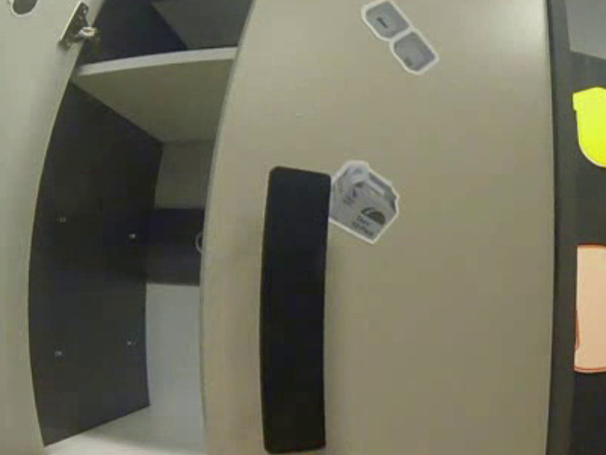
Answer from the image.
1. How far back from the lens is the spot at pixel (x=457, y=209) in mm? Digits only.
315
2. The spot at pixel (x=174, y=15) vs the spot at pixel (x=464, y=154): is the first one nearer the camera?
No
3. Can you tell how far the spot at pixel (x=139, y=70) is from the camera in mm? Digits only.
502
